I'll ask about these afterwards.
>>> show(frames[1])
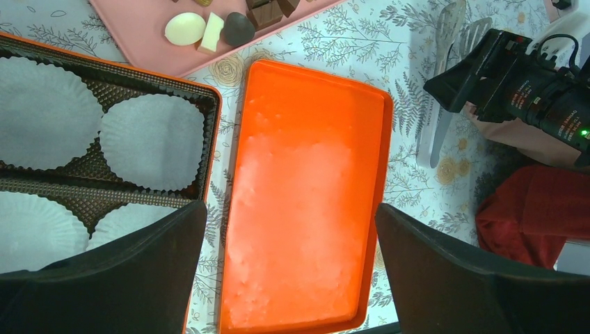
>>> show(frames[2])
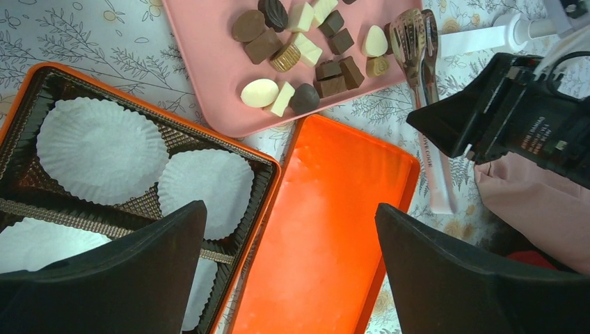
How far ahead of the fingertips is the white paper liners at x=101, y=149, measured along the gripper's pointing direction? About 9.1 cm.
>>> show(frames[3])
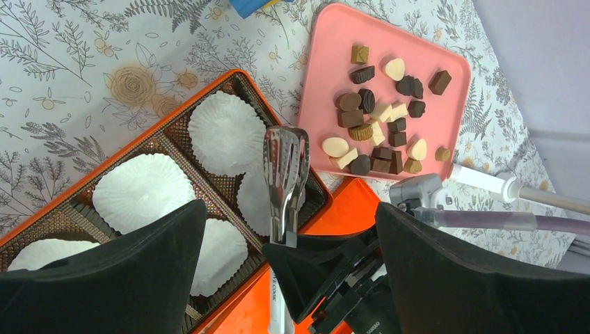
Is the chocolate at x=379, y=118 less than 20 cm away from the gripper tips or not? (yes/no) No.
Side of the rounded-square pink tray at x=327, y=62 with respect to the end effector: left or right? Right.
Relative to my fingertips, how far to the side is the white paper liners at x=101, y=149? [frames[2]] Left 16.1 cm.
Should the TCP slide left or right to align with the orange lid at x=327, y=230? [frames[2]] Right.
